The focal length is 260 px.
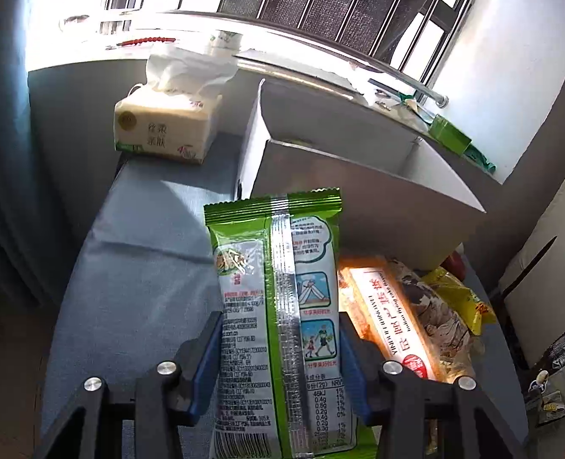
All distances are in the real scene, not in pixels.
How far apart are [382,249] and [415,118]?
52.5cm

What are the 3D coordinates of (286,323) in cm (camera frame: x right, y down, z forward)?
(0.1, 3.7, 10.0)

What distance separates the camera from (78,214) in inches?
18.36

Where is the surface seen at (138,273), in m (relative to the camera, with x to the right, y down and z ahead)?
(-0.122, 0.035, 0.196)

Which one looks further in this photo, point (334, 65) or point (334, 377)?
point (334, 65)

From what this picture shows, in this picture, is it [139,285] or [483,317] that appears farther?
[483,317]

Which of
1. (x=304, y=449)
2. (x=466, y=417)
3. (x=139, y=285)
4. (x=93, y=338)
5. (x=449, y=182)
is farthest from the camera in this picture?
(x=449, y=182)

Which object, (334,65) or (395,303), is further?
(334,65)

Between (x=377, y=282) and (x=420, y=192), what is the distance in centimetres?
9.7

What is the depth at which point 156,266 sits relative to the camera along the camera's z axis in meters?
0.206

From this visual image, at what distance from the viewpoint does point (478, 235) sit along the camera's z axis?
0.706 metres

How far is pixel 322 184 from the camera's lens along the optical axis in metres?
0.203

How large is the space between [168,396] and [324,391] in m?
0.061

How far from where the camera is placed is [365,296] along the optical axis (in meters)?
0.181

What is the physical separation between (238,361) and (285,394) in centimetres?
2.3

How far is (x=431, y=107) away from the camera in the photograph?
87.2 cm

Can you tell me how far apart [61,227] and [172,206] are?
1.386 ft

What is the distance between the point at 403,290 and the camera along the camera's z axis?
21.1 cm

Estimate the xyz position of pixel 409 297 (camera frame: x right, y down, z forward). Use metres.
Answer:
(0.115, 0.059, 0.210)

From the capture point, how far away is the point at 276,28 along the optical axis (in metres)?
0.618

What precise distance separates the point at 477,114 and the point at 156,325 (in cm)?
101.7

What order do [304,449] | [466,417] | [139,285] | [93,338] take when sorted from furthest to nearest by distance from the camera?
[139,285], [93,338], [304,449], [466,417]

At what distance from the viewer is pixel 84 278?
17.3cm
